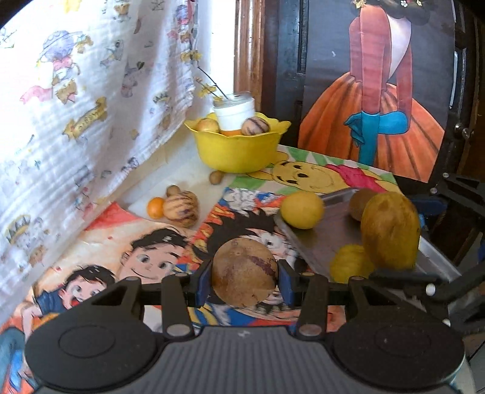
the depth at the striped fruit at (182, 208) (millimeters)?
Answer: 294
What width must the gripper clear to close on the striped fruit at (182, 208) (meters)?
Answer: 0.051
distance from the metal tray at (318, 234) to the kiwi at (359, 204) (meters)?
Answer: 0.082
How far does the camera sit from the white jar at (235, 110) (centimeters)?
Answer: 39.1
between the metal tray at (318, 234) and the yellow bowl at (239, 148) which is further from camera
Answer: yellow bowl
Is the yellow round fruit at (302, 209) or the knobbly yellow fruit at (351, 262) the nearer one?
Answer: knobbly yellow fruit
